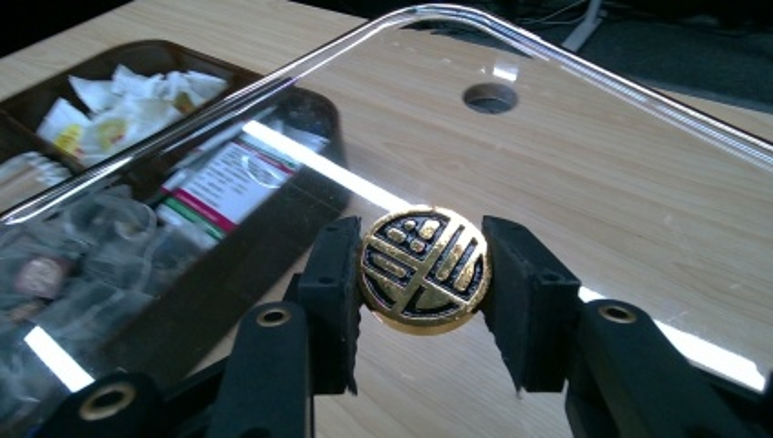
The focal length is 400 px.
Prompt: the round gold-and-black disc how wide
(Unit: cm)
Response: 2.8 cm.

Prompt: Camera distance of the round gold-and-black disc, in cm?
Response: 8.3 cm.

